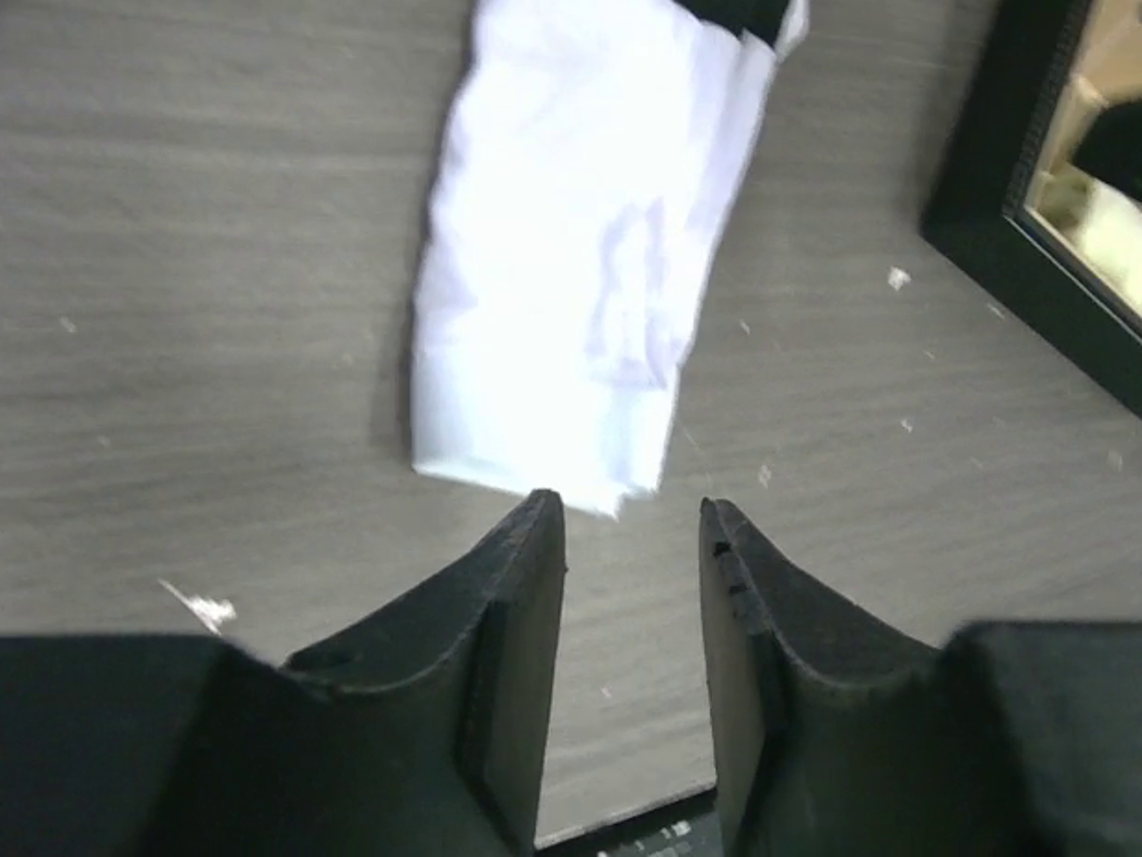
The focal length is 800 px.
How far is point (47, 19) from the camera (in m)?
0.192
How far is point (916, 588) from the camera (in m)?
0.351
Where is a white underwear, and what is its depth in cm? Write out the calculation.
Pixel: (610, 97)
Edge pixels: (438, 179), (716, 244)
Apparent size = √((716 − 438)² + (244 − 179)²) = 285 px
Physical size ≈ 9.4 cm
Depth = focal length × physical size ÷ apparent size = 800 × 9.4 ÷ 285 = 26.4 cm
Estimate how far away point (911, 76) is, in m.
0.332
